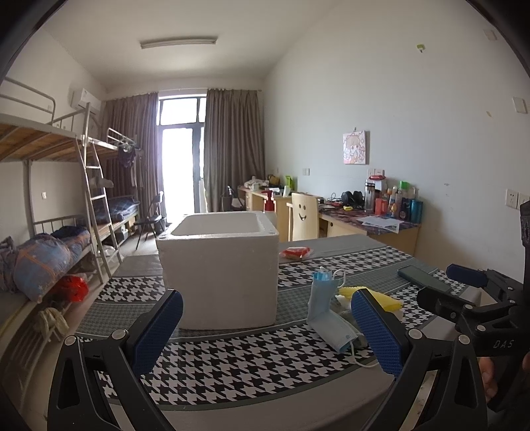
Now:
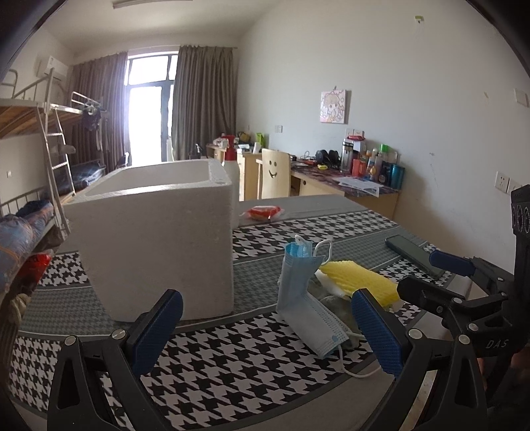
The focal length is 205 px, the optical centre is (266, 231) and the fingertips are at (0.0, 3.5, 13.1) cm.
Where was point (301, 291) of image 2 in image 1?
[325, 308]
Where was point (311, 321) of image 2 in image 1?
[331, 328]
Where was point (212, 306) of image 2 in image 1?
[260, 318]
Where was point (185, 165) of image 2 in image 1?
[236, 216]
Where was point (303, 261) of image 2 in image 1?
[325, 283]
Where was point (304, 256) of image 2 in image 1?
[326, 280]
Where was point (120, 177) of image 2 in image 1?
[185, 222]
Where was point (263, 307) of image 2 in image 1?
[297, 320]
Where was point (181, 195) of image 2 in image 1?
[240, 241]
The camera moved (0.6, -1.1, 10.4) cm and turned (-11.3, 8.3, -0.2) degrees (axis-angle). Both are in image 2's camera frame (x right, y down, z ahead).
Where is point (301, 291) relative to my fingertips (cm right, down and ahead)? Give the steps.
Match in image 1: (325, 308)
Lens distortion: too large to triangulate
Depth by eye ≈ 23.4 cm
Right of the camera ≈ 4.2 cm
Down from the camera ≈ 7.2 cm
Offset = (right, down, depth) − fingertips = (4.2, 7.2, 23.4) − (0.0, 3.5, 13.1) = (4.2, 3.7, 10.3) cm
Would closing now pinch that exact spot? no
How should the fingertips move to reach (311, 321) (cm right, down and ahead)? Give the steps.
Match in image 1: (331, 328)
Lens distortion: too large to triangulate
Depth by eye ≈ 20.4 cm
Right of the camera ≈ 4.9 cm
Down from the camera ≈ 9.9 cm
Offset = (right, down, depth) − fingertips = (4.9, 9.9, 20.4) − (0.0, 3.5, 13.1) = (4.9, 6.4, 7.3) cm
Would closing now pinch that exact spot? no
